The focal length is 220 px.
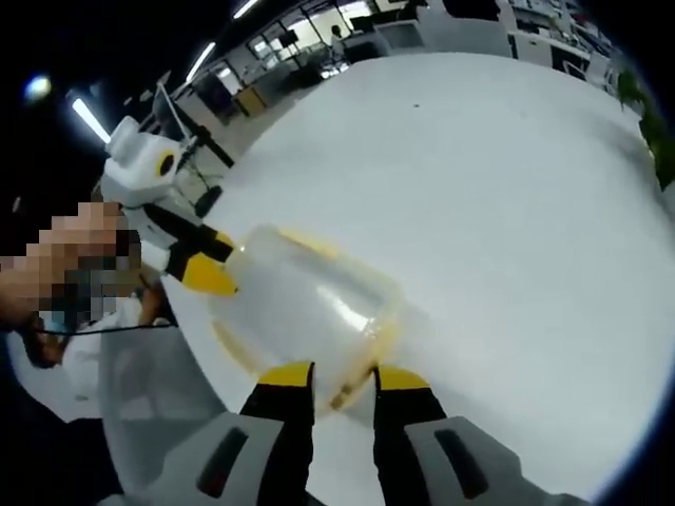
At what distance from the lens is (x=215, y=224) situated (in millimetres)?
442

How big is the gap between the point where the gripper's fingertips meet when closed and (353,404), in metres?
0.09

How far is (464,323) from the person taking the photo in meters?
0.17

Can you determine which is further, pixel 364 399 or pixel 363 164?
pixel 363 164

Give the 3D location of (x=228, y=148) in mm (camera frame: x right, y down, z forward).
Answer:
(-2038, -2013, 3306)

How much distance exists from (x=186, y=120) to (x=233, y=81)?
4.95 m

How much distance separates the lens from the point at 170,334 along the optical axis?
1.039 feet

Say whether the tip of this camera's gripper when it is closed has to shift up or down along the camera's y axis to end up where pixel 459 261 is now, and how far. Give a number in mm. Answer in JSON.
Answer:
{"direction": "up", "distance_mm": 53}

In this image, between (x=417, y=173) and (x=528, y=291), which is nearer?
(x=528, y=291)

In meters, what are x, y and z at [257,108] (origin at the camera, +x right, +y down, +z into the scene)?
(-1.741, -3.171, 3.656)

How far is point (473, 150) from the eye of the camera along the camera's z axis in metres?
0.25

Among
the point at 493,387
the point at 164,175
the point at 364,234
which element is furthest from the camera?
the point at 364,234

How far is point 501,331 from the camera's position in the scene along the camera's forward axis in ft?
0.48

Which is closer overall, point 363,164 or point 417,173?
point 417,173

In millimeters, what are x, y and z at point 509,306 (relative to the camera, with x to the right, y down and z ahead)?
(149, 42, 153)

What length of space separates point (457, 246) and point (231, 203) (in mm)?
455

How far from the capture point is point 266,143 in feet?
1.83

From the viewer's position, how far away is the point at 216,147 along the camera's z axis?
2.331ft

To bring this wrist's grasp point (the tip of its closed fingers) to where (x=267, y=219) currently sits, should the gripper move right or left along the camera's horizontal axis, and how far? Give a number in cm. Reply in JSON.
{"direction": "left", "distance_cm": 13.3}

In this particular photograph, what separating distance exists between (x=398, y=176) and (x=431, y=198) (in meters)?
0.06

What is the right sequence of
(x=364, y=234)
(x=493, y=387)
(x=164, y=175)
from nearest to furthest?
(x=493, y=387)
(x=164, y=175)
(x=364, y=234)

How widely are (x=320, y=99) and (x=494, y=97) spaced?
53.1 centimetres

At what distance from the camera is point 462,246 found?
19.9 cm

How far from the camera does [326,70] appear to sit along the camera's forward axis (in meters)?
3.28

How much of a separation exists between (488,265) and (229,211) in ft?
1.56

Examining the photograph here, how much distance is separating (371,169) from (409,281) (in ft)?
0.60

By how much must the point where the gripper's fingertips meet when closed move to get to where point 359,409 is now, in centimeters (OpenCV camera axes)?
(0.5, 8.0, 4.0)
